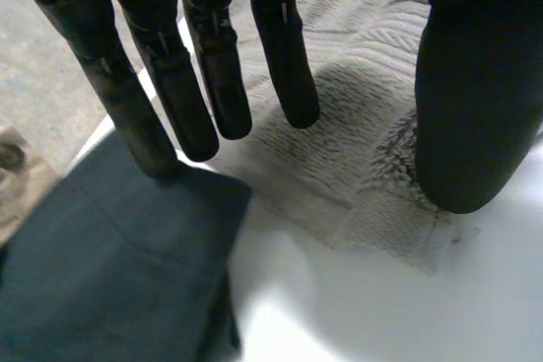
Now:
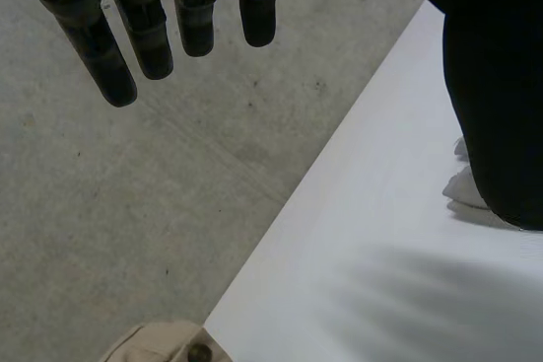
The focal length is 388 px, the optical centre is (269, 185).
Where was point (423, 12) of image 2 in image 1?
out of view
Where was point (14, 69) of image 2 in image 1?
out of view
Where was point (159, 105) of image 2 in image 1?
out of view
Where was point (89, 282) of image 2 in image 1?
out of view
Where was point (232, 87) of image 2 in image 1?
out of view
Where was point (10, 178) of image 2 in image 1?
out of view
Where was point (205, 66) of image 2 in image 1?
out of view
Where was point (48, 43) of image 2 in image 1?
out of view
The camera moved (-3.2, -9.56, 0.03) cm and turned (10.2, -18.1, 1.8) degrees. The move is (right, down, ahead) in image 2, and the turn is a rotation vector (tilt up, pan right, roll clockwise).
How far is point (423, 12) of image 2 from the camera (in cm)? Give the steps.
Same point in image 1: out of view, so can't triangulate
Estimated depth ≈ 72.6 cm
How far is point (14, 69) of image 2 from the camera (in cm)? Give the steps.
Same point in image 1: out of view, so can't triangulate
Estimated depth ≈ 57.2 cm
